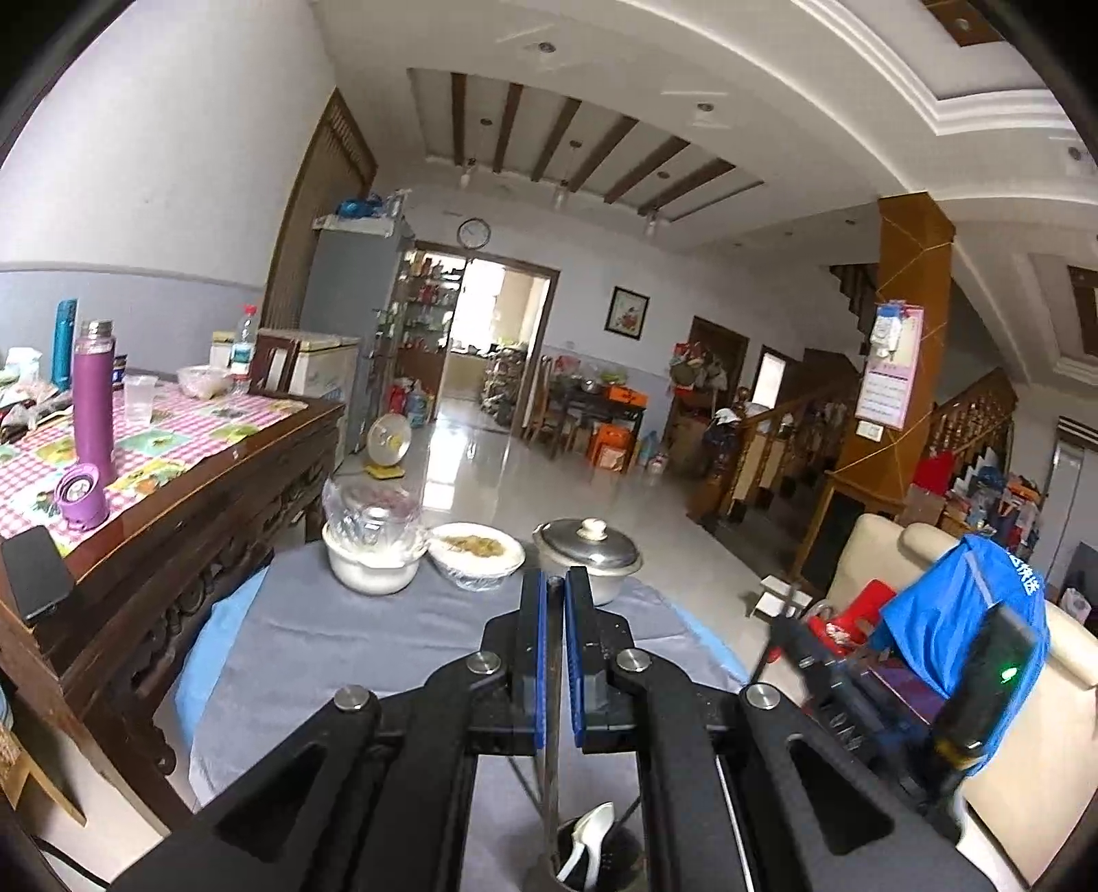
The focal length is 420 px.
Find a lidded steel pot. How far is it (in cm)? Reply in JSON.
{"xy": [591, 549], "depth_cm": 76.7}
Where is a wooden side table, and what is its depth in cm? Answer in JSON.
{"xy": [206, 474], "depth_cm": 42.9}
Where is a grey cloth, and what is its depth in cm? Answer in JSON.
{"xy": [330, 659], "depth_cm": 46.9}
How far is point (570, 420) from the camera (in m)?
4.77
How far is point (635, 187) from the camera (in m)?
3.22
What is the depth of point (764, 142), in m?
1.71
